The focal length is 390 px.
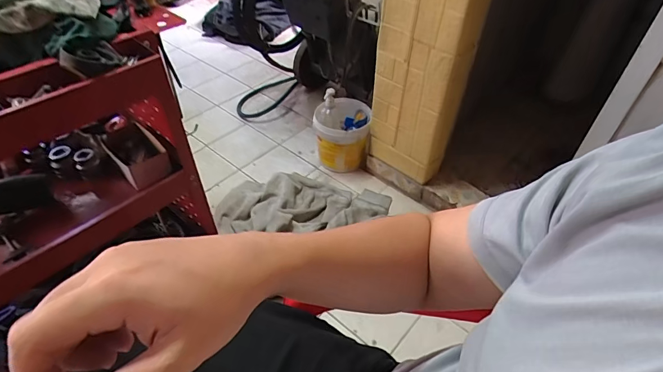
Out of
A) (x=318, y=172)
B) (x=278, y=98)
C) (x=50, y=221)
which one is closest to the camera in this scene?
(x=50, y=221)

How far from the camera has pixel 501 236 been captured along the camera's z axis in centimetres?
27.9

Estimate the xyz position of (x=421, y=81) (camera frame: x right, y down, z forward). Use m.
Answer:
(0.235, -0.272, 1.023)

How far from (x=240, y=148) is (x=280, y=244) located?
1184 millimetres

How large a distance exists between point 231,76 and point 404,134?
903 millimetres

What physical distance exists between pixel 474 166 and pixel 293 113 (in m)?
0.708

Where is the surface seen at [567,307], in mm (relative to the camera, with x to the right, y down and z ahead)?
(121, 62, 201)

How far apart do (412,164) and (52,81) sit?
93.1 cm

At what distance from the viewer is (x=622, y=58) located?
4.889 feet

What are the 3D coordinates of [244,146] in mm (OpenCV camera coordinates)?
(-312, -142, 1411)

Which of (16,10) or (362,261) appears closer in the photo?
(362,261)

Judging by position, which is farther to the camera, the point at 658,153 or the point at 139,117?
the point at 139,117

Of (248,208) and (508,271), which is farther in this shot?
(248,208)

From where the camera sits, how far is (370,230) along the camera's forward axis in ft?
1.132

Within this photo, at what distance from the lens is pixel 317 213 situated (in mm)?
1182

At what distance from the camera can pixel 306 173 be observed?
137.1cm

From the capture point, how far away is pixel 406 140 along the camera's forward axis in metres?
1.179

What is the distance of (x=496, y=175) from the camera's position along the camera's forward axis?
1338 millimetres

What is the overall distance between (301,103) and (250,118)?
23.0 cm

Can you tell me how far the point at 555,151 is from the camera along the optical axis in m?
1.384

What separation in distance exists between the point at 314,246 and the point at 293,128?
1254mm

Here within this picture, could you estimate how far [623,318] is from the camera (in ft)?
0.584

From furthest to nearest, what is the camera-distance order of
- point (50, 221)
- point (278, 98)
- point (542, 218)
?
point (278, 98), point (50, 221), point (542, 218)
